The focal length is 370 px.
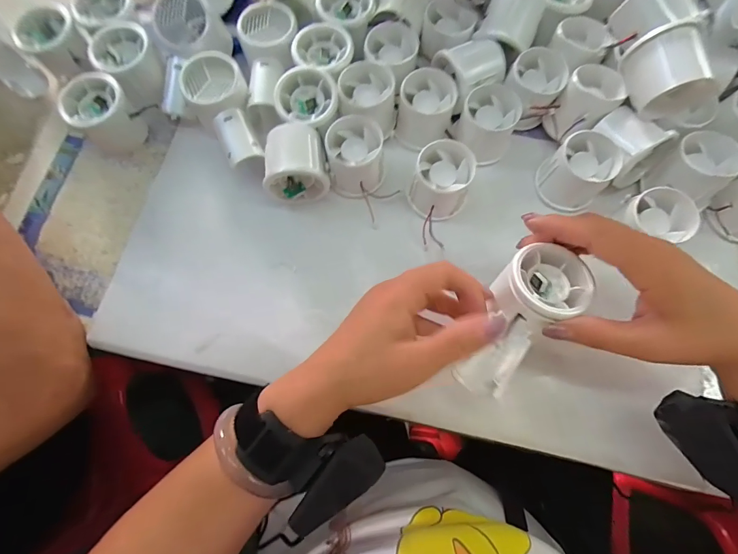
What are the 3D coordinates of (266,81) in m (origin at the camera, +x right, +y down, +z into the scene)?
(-0.098, -0.186, 0.356)

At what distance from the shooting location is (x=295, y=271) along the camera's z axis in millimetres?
347

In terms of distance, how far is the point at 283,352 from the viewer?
32.8 centimetres

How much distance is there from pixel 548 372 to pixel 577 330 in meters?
0.101

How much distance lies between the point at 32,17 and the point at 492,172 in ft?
1.553

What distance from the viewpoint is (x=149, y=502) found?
245 mm

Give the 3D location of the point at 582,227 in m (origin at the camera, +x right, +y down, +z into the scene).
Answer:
(0.136, -0.031, 0.238)

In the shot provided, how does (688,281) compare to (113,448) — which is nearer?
(688,281)

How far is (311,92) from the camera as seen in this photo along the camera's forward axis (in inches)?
13.70

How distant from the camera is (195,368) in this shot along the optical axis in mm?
322

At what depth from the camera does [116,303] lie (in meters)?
0.324

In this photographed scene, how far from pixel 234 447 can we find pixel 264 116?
0.320 metres

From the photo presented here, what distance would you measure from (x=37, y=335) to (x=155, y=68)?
275 mm

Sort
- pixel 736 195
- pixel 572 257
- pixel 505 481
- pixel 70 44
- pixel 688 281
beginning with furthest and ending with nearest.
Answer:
pixel 505 481 → pixel 70 44 → pixel 736 195 → pixel 572 257 → pixel 688 281

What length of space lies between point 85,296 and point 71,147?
0.167m

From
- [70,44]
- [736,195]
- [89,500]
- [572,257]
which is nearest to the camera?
[572,257]

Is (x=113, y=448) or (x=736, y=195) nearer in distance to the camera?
(x=736, y=195)

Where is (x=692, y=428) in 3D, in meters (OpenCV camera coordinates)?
(0.210, 0.098, 0.242)

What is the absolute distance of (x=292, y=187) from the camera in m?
0.348

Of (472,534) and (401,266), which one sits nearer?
(472,534)

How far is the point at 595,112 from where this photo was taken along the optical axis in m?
0.332

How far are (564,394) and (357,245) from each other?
224mm

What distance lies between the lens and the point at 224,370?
0.320 m
